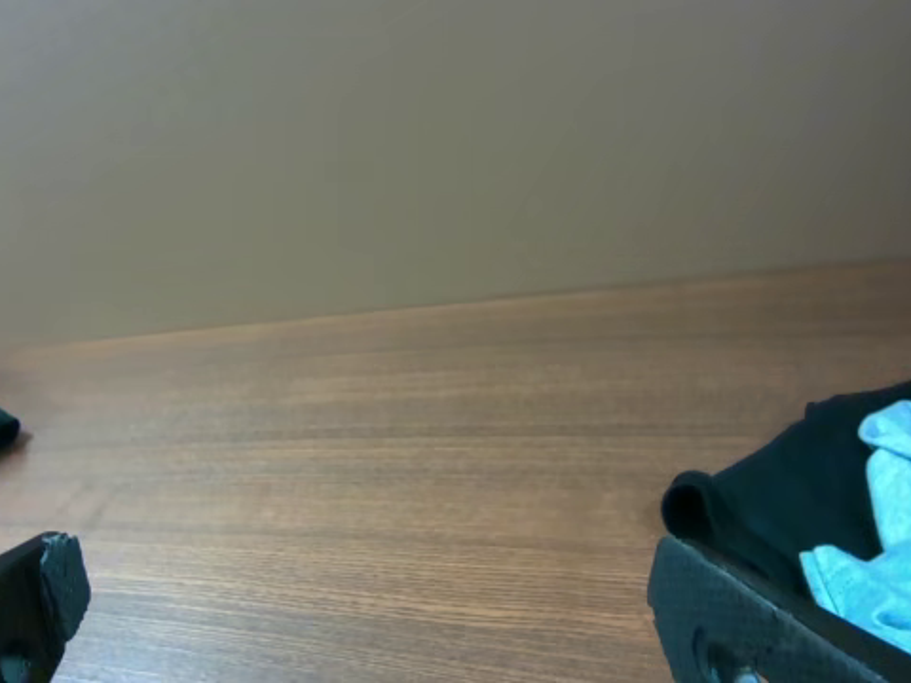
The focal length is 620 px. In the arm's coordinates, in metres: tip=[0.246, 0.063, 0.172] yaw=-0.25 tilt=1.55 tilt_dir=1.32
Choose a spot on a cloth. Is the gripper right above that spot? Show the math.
Cloth: at (908, 596)
Where the gripper would land: below the image
Offset right in the image ≈ 0.182 m
Offset up in the image ≈ 0.107 m
Image right, in the arm's axes = (cos(yaw), sin(yaw)) = (cos(-0.25), sin(-0.25)) = (0.969, -0.247)
Image up, in the arm's axes = (-sin(yaw), cos(yaw)) = (0.247, 0.969)
Move = offset right × image right + offset up × image up = 0.182 × (0.969, -0.247) + 0.107 × (0.247, 0.969) = (0.203, 0.059) m
Goal = tip + move = (0.246, 0.063) + (0.203, 0.059) = (0.449, 0.122) m
Length of the move = √(0.203² + 0.059²) = 0.211 m
Lined up (within 0.02 m)? 0.211 ≥ 0.02, so no
